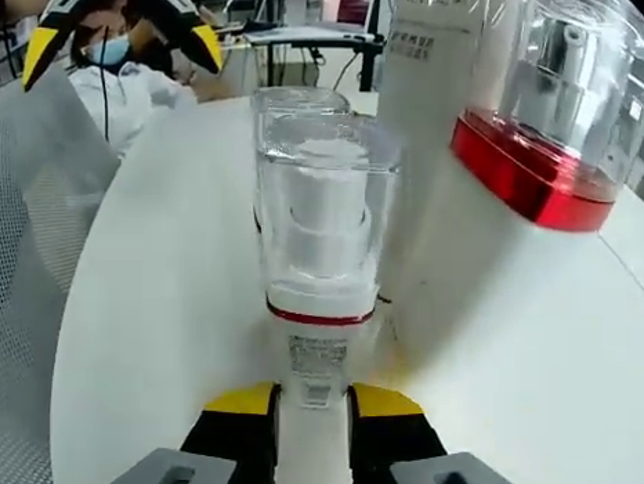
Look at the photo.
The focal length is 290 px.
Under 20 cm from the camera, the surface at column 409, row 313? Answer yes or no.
yes
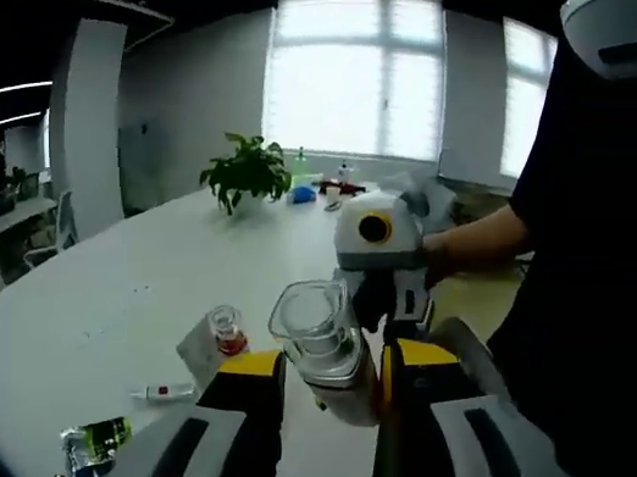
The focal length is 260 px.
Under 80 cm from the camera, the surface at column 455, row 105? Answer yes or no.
no
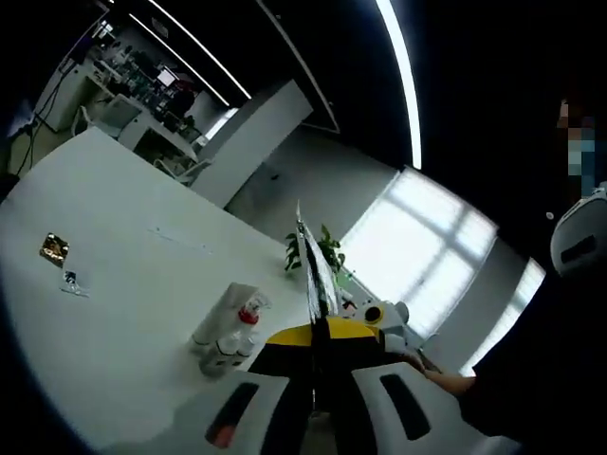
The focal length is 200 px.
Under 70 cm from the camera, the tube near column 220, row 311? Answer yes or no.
yes
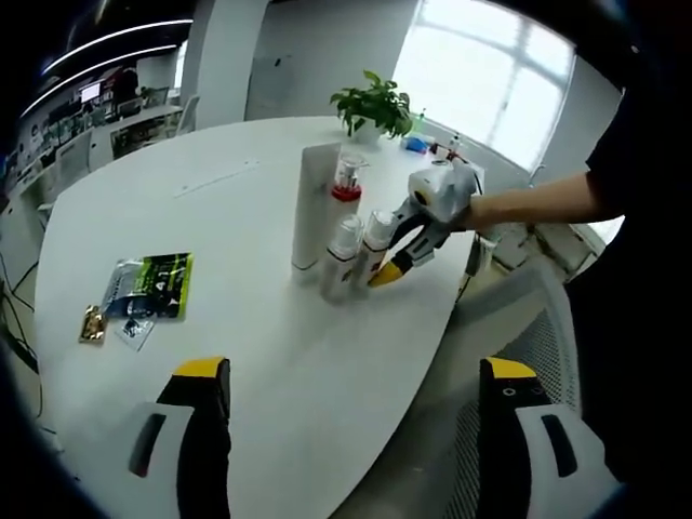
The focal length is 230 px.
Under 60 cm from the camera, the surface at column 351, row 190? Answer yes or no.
yes
